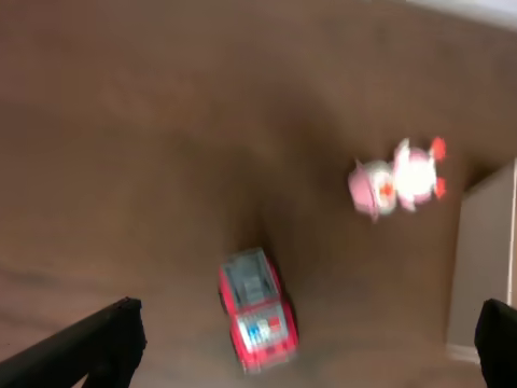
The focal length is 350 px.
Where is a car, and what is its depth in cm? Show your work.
Location: (255, 303)
Opposite edges: (242, 253), (272, 364)
Size in pixels = √((272 − 242)² + (364 − 253)²) = 115 px
Real size ≈ 10.4 cm
Distance from the camera = focal length × real size / size in pixels = 350 × 10.4 / 115 = 31.7 cm
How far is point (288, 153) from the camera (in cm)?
43.5
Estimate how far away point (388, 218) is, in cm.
42.1
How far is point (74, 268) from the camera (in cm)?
35.9
